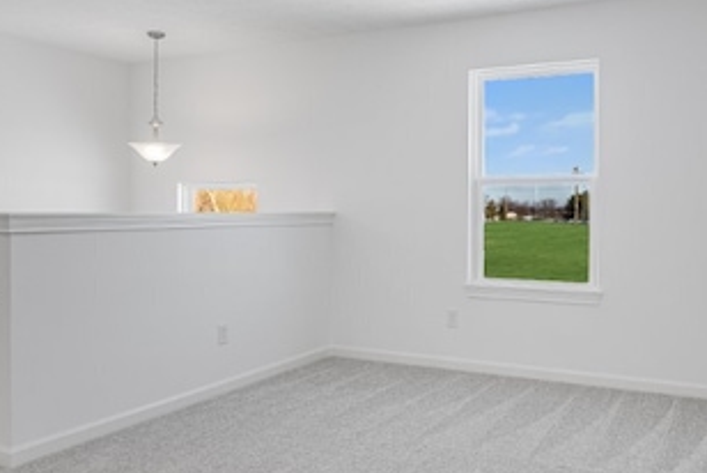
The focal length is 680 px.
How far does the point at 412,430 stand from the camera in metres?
3.64

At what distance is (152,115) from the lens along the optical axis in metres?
6.56

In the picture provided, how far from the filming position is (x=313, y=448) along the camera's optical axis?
341cm

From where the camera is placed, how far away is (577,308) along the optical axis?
14.6ft

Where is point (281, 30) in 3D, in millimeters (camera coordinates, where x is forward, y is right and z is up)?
(5389, -551, 1635)

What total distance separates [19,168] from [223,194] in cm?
164

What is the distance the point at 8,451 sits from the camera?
3.29 meters

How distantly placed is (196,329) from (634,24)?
3.40 meters

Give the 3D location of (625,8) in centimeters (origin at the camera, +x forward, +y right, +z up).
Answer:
(422, 179, 150)

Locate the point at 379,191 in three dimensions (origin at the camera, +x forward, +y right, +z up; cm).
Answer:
(525, 22, 35)

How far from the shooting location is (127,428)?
3.82m

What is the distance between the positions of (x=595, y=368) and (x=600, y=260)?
2.35 ft

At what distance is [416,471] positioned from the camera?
121 inches

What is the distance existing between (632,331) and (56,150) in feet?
16.3

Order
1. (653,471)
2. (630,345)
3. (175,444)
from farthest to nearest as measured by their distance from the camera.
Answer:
(630,345) → (175,444) → (653,471)

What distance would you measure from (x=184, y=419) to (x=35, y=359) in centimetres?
91

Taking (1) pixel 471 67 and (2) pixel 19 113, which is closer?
(1) pixel 471 67

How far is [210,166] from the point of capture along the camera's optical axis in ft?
20.3

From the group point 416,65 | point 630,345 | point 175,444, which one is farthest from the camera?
point 416,65

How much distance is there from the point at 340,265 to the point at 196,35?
220 centimetres

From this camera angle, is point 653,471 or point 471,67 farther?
point 471,67

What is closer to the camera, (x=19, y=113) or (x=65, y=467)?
(x=65, y=467)

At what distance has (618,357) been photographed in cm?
432
